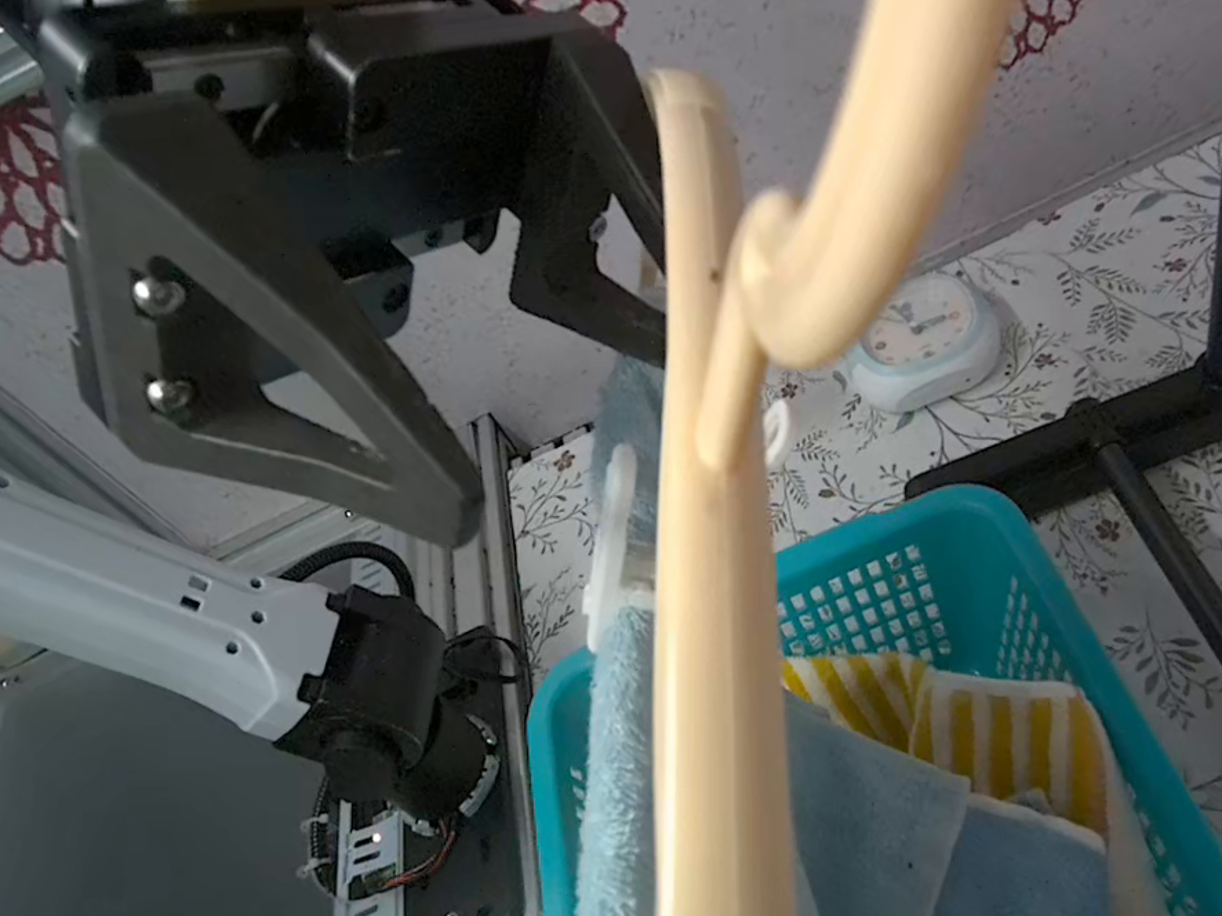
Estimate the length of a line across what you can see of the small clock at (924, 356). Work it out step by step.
Real span ≈ 10.2 cm
Edge pixels: (884, 408), (975, 292)
Span in the image = √((975 - 884)² + (408 - 292)²) = 147 px
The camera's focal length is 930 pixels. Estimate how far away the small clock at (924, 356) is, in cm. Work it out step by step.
Distance from the camera = focal length · real span / span in the image = 930 · 10.2 / 147 = 64.5 cm
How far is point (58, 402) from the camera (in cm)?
69.5
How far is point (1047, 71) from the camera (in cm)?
71.8
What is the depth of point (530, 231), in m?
0.220
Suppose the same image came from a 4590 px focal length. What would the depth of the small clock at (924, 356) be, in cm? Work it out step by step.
Distance from the camera = focal length · real span / span in the image = 4590 · 10.2 / 147 = 318.5 cm
